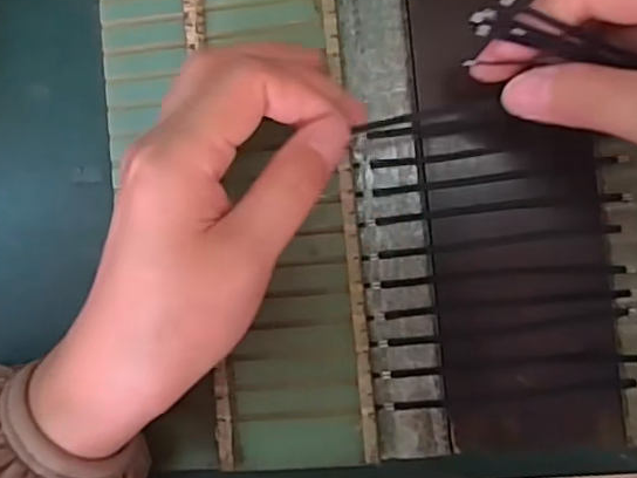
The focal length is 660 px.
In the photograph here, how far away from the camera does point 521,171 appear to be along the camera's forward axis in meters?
0.27

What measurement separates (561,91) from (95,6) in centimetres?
19.4

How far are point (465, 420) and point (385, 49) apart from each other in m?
0.15

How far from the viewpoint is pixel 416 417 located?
0.27m

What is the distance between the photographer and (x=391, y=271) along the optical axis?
0.27 meters

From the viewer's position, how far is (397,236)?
10.69 inches

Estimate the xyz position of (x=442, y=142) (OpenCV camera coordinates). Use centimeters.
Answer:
(4.9, -4.0, 26.9)

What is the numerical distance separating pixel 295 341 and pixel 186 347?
0.07m

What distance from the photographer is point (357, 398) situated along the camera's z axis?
0.27 meters

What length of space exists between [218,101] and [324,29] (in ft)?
0.29

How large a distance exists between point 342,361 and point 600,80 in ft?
0.46

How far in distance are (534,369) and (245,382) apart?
11.5 cm

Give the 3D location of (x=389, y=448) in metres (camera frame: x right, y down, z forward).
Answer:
(0.027, 0.082, 0.273)

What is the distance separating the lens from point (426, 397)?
0.27 m

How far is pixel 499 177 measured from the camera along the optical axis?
268 millimetres

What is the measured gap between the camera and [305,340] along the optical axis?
0.891ft

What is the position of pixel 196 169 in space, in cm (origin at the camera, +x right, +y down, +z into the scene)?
(-3.7, -2.1, 19.3)

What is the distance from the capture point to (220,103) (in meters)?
0.20
